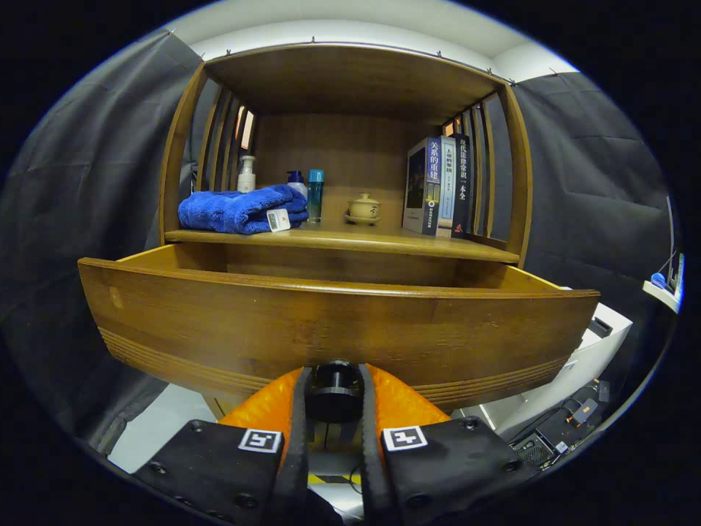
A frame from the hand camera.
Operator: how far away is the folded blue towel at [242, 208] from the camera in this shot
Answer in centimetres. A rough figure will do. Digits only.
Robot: 26
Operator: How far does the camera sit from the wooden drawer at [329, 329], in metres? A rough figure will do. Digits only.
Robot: 0.16
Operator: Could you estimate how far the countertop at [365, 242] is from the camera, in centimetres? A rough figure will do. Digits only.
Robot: 30
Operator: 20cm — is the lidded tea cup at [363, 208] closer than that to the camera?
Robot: No
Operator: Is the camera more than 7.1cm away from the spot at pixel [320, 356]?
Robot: Yes
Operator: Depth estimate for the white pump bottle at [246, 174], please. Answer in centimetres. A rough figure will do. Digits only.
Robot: 51
